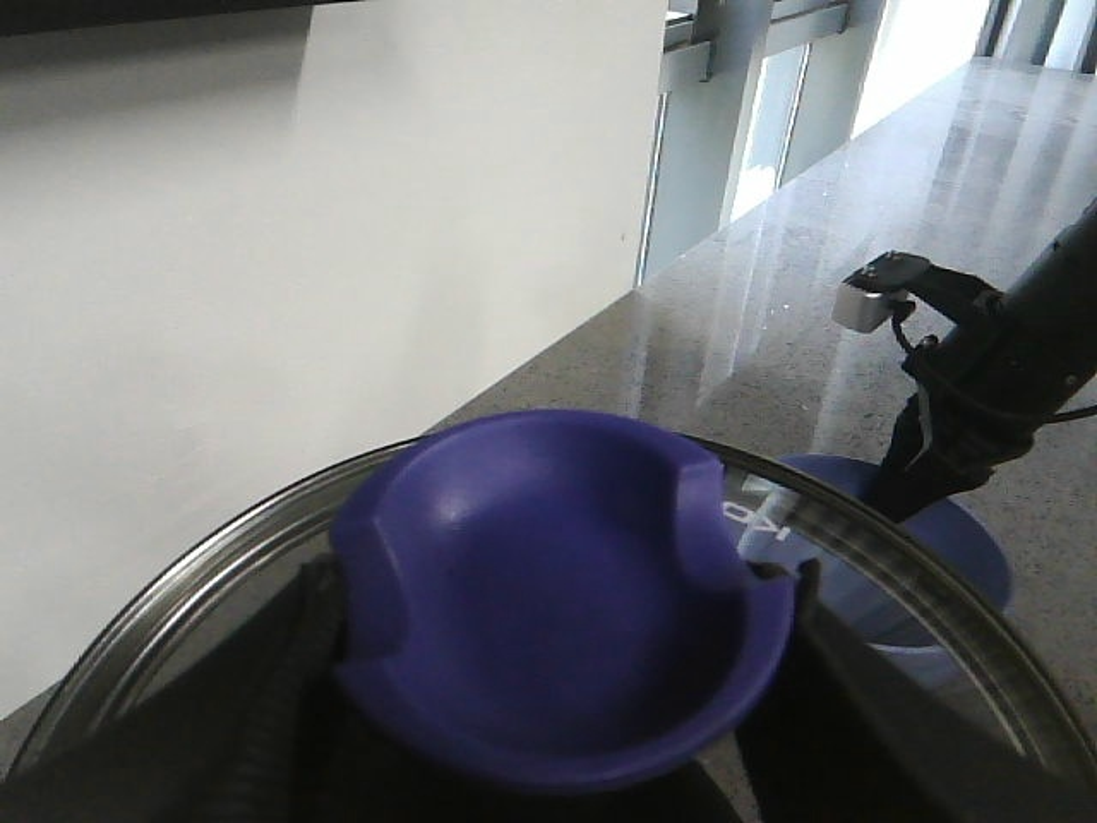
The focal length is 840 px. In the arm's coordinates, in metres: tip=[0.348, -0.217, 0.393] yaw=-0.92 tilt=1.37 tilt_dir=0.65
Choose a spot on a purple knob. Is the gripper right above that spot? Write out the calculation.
Purple knob: pixel (559, 592)
Spot straight below the gripper: (546, 617)
Offset right in the image ≈ 0.000 m
Offset up in the image ≈ -0.008 m (measured in the arm's xy plane; from this camera angle, the point appears above the landing spot)
Image right, in the arm's axes = (cos(yaw), sin(yaw)) = (cos(-0.92), sin(-0.92)) = (0.606, -0.796)
Image up, in the arm's axes = (-sin(yaw), cos(yaw)) = (0.796, 0.606)
Move = offset right × image right + offset up × image up = 0.000 × (0.606, -0.796) + (-0.008) × (0.796, 0.606) = (-0.006, -0.005) m
Goal = tip + move = (0.348, -0.217) + (-0.006, -0.005) = (0.342, -0.222) m
Length of the move = √((-0.006)² + (-0.005)²) = 0.008 m
Lined up (within 0.02 m)? 0.008 < 0.02, so yes
